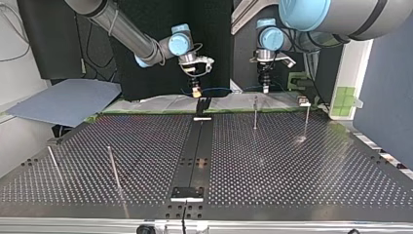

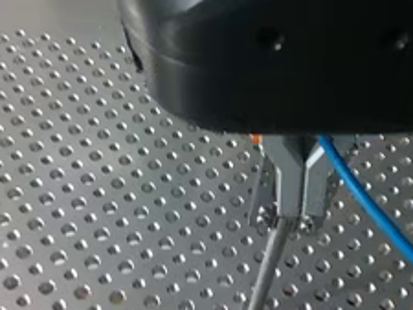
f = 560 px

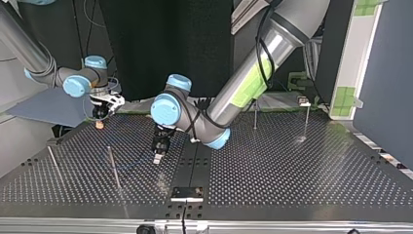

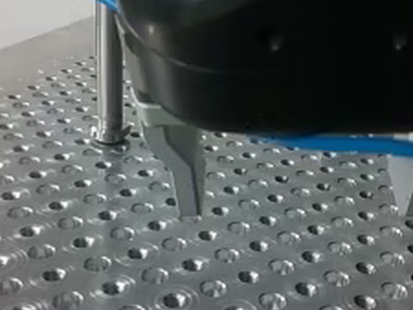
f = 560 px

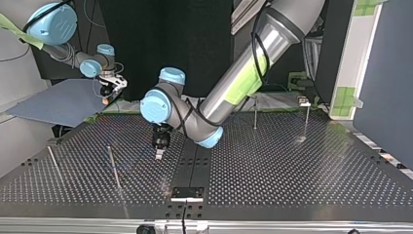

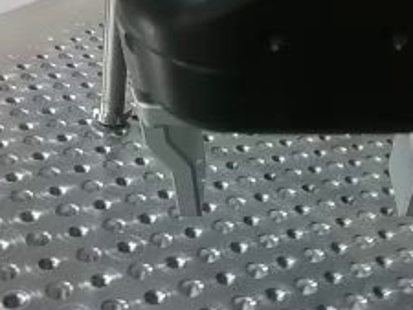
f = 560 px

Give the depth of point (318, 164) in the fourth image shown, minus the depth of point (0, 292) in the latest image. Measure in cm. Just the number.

8.9

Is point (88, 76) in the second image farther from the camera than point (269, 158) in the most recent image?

Yes.

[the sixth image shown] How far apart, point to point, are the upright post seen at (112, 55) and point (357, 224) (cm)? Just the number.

14.2

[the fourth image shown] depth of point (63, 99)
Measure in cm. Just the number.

33.3

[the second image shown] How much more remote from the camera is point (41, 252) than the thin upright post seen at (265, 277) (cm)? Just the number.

6.5

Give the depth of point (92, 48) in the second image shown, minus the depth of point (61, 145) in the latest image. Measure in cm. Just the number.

18.6

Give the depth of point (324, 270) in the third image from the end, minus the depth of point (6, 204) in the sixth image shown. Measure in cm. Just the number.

-3.3

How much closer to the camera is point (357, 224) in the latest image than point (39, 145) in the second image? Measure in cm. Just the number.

14.4

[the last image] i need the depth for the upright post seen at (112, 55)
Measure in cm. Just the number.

27.9

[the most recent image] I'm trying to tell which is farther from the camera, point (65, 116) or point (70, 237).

point (65, 116)

